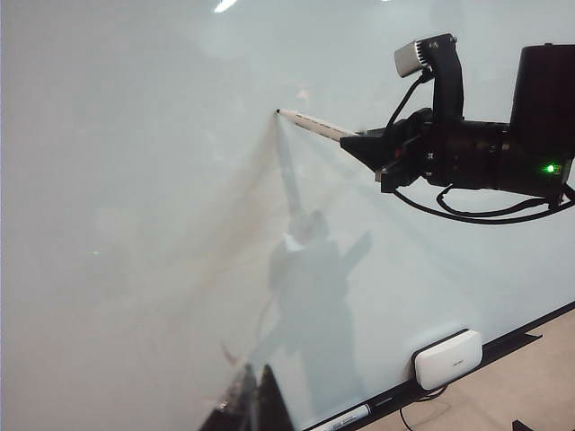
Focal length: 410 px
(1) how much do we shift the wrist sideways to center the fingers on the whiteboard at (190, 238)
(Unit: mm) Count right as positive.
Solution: -116
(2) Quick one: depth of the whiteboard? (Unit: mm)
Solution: 475
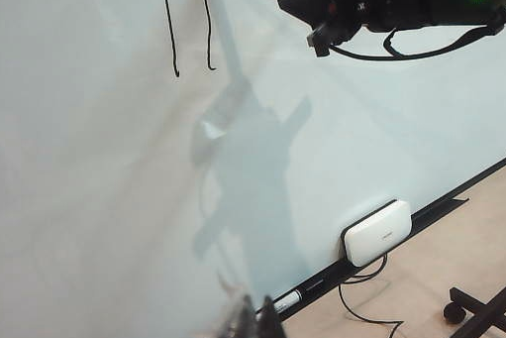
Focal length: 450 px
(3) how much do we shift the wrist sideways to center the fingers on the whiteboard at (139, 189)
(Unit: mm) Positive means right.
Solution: -167
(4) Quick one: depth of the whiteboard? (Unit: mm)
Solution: 489
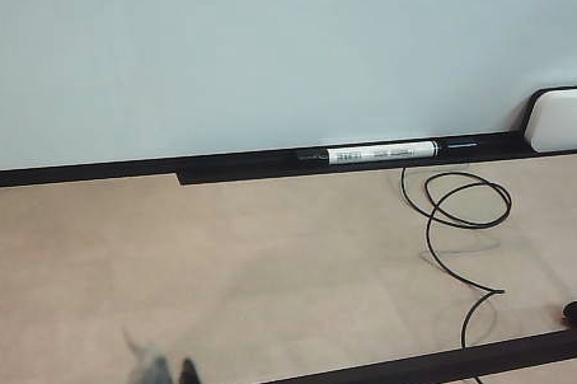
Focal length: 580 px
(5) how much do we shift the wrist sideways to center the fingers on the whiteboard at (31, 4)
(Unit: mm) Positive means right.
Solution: -135
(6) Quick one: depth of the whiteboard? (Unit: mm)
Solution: 417
